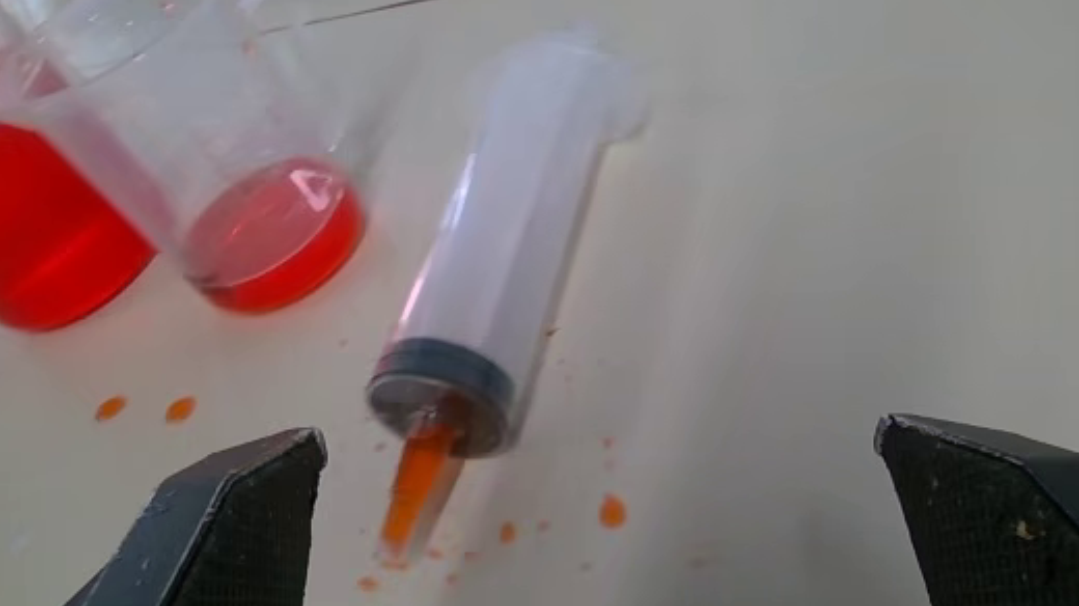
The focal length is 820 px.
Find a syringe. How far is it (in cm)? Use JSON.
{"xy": [455, 372], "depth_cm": 19.4}
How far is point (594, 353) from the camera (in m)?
0.21
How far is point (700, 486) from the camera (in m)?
0.18
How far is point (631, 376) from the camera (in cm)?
20.2
